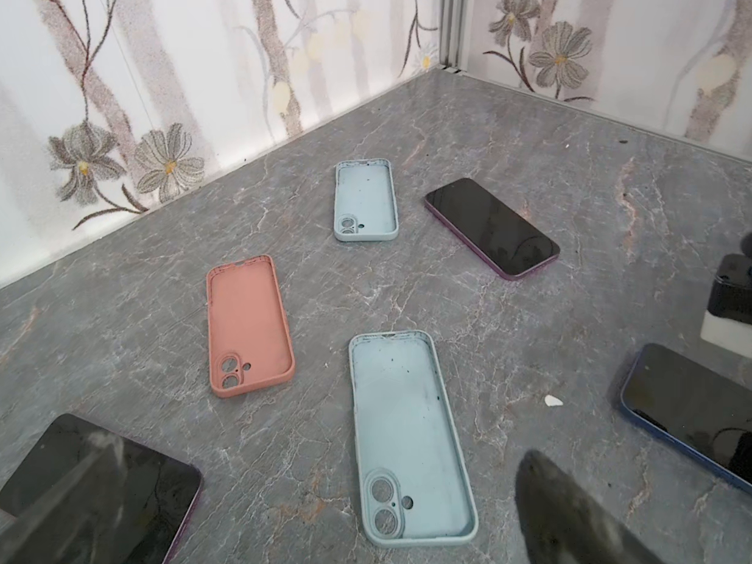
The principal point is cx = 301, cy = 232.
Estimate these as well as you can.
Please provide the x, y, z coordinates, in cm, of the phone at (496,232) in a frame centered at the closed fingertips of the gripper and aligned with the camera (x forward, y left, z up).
35.0, -19.5, 5.0
